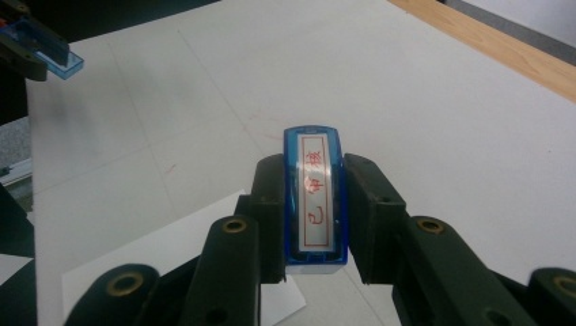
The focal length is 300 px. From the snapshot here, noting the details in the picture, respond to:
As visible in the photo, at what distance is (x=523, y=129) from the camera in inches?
11.09

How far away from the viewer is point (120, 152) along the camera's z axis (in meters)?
0.290

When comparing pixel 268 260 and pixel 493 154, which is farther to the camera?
pixel 493 154

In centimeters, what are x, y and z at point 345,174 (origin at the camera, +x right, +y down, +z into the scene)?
(1.8, 0.4, 9.2)

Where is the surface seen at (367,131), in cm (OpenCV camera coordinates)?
(7.9, -3.1, 29.2)

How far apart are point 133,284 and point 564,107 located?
39.9 cm

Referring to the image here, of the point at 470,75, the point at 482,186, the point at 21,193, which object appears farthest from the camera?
the point at 21,193

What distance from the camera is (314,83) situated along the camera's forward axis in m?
0.339

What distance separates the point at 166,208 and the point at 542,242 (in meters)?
0.293

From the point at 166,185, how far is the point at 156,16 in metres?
0.343

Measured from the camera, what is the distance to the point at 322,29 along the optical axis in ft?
1.334

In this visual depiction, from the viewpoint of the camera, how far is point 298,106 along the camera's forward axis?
317mm

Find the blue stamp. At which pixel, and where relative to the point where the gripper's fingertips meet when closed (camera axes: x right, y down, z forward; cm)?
(315, 197), offset (0.0, 0.4, -2.5)

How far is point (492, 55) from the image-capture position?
383 mm

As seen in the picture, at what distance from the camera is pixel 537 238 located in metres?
0.217

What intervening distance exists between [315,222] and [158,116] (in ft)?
0.931

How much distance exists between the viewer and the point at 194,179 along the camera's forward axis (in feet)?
0.875

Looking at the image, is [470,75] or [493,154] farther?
[470,75]
